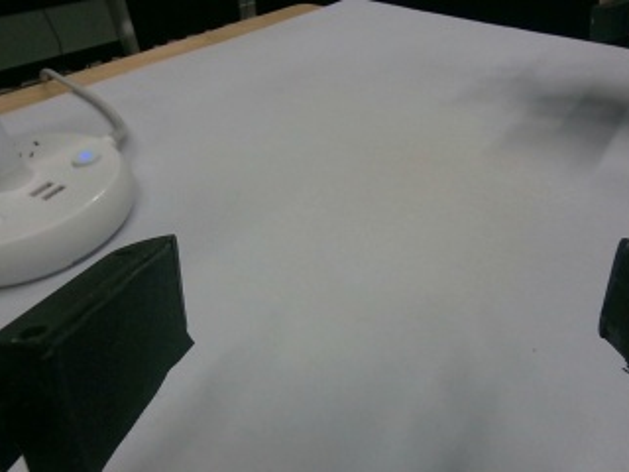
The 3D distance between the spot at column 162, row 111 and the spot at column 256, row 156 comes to 11.9cm.
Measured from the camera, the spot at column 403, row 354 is 19.0cm away.
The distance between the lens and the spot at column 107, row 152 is 27.4cm.
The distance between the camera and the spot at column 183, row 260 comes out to 24.2cm.
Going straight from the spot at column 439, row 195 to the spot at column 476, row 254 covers 5.8cm.
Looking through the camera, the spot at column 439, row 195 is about 27.8cm away.
